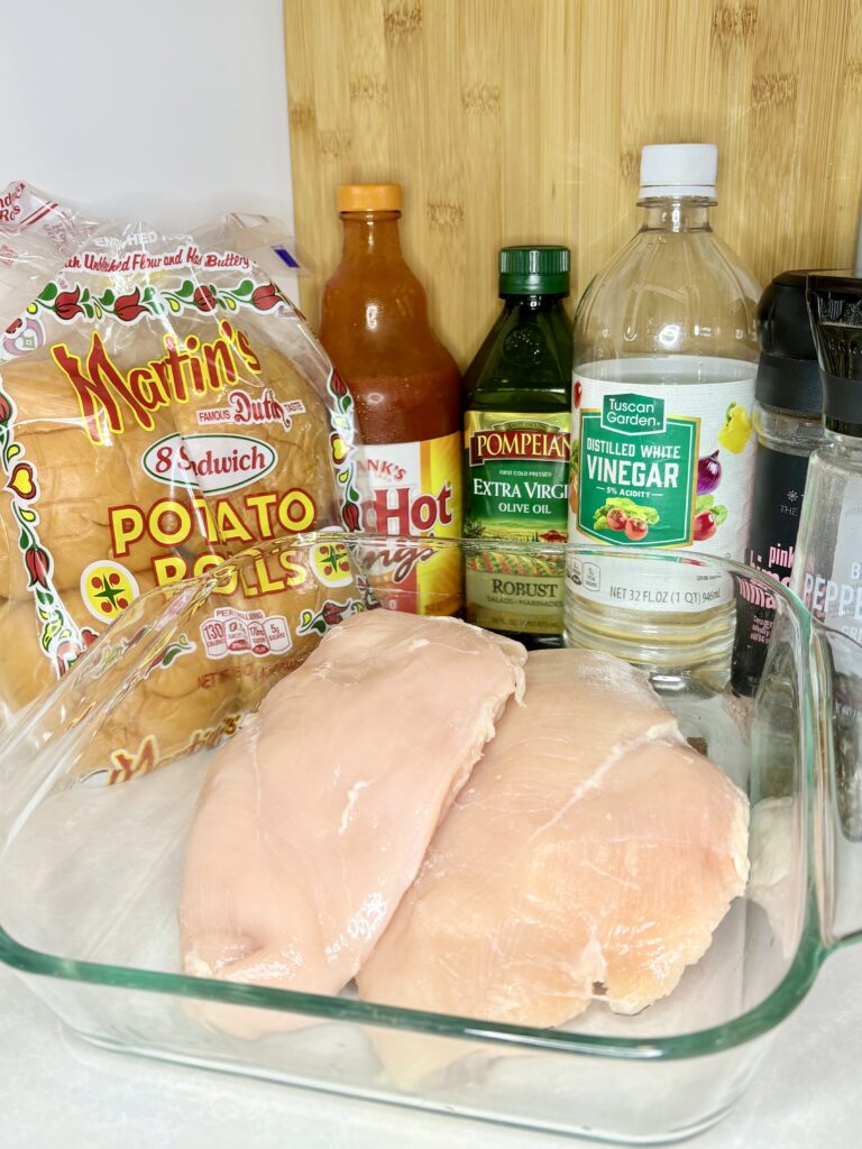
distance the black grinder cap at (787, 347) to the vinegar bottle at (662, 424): 6.7 centimetres.
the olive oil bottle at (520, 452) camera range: 83.5 centimetres.
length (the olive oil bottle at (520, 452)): 19.7 centimetres.
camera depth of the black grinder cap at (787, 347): 73.2 centimetres.
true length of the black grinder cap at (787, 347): 6.2 centimetres.
